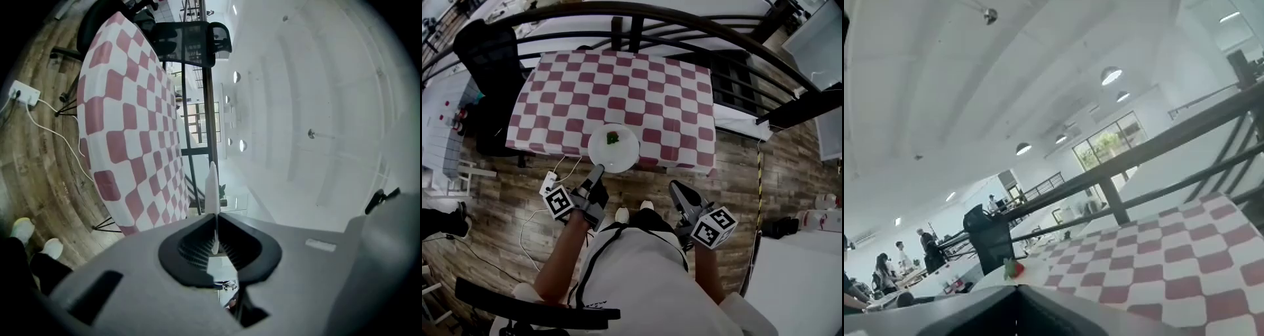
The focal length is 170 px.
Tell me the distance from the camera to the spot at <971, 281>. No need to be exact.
1.1 m

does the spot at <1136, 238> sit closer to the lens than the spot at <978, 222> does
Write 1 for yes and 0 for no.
1

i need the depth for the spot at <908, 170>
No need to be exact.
3.6 m

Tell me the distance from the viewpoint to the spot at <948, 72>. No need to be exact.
2.8 m

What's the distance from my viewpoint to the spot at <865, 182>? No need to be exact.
2.7 m

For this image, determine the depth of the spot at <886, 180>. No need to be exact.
3.1 m

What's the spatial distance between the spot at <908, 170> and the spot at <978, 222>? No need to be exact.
4.1 m

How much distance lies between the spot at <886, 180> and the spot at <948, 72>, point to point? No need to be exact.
3.1 m

